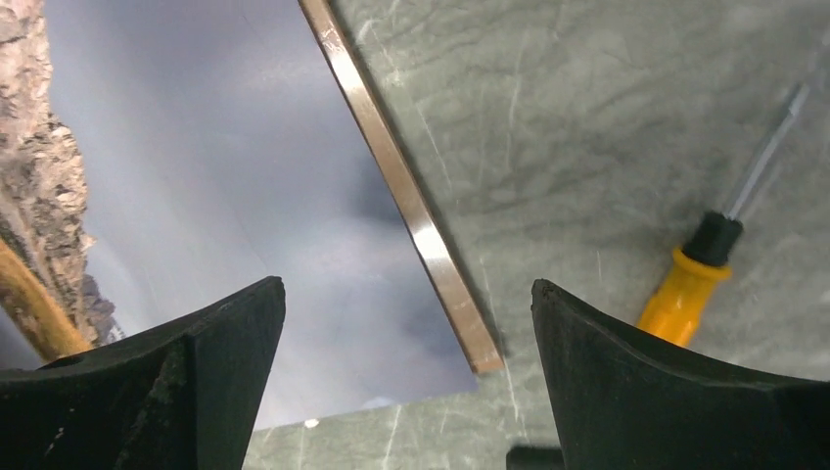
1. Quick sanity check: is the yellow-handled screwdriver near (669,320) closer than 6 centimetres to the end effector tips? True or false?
false
